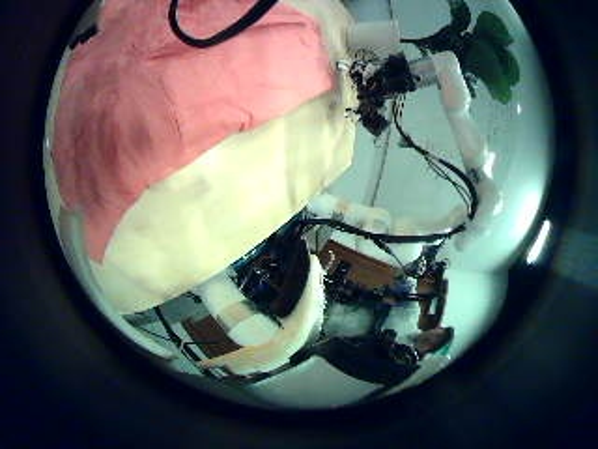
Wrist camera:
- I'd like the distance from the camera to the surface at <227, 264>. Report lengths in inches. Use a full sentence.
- Measured from the camera, the surface at <227, 264> is 9.3 inches away.
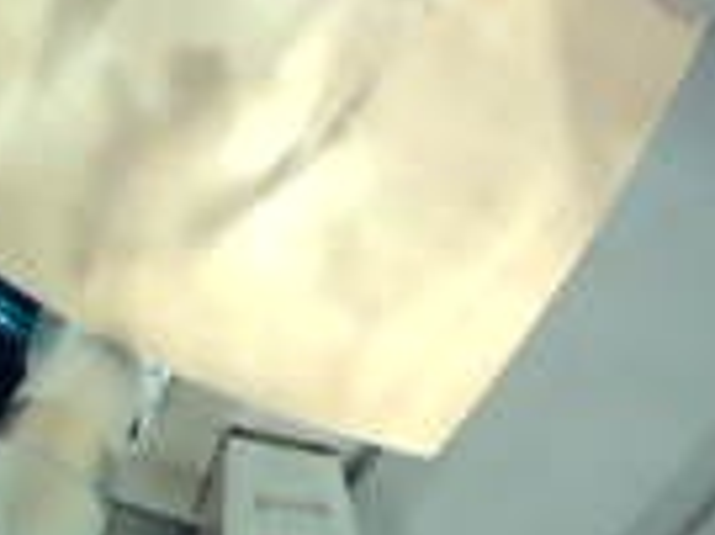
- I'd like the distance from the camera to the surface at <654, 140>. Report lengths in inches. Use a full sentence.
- Measured from the camera, the surface at <654, 140> is 29.1 inches away.
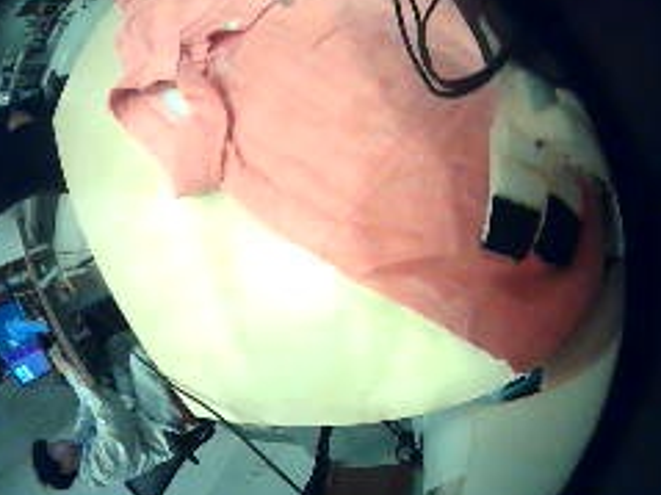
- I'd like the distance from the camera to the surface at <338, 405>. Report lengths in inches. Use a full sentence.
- Measured from the camera, the surface at <338, 405> is 7.4 inches away.
